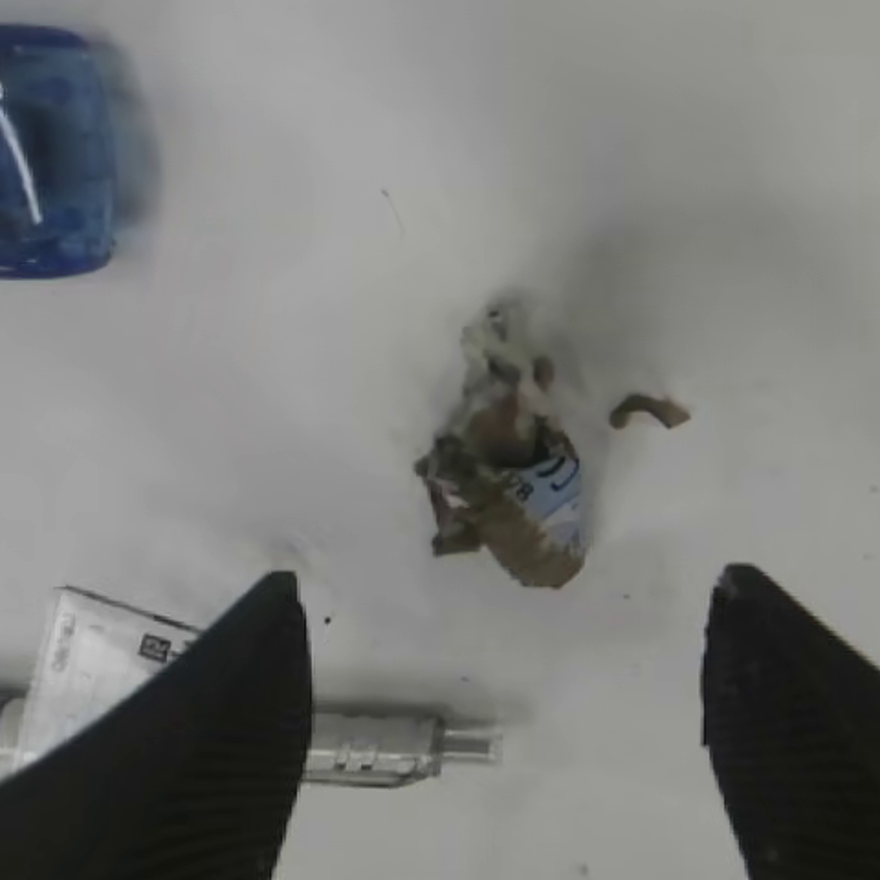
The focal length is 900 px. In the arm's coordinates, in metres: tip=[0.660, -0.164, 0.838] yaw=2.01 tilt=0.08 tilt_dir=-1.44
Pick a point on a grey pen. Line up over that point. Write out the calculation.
Grey pen: pixel (380, 748)
Where the gripper would land: (507, 526)
Offset right in the picture ≈ -0.024 m
Offset up in the picture ≈ -0.055 m
Picture right, in the arm's axes = (cos(yaw), sin(yaw)) = (cos(2.01), sin(2.01)) = (-0.425, 0.905)
Picture up, in the arm's axes = (-sin(yaw), cos(yaw)) = (-0.905, -0.425)
Move = offset right × picture right + offset up × picture up = -0.024 × (-0.425, 0.905) + (-0.055) × (-0.905, -0.425) = (0.060, 0.002) m
Goal = tip + move = (0.660, -0.164) + (0.060, 0.002) = (0.720, -0.162) m
Length of the move = √(0.060² + 0.002²) = 0.060 m
Lined up already (within 0.02 m)? 0.060 ≥ 0.02, so no
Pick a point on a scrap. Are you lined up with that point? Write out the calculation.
Scrap: pixel (510, 481)
Where the gripper would land: (507, 526)
Offset right in the picture ≈ 0.000 m
Offset up in the picture ≈ 0.008 m
Picture right, in the arm's axes = (cos(yaw), sin(yaw)) = (cos(2.01), sin(2.01)) = (-0.425, 0.905)
Picture up, in the arm's axes = (-sin(yaw), cos(yaw)) = (-0.905, -0.425)
Move = offset right × picture right + offset up × picture up = 0.000 × (-0.425, 0.905) + 0.008 × (-0.905, -0.425) = (-0.007, -0.003) m
Goal = tip + move = (0.660, -0.164) + (-0.007, -0.003) = (0.653, -0.167) m
Length of the move = √((-0.007)² + (-0.003)²) = 0.008 m
Lined up (within 0.02 m)? 0.008 < 0.02, so yes
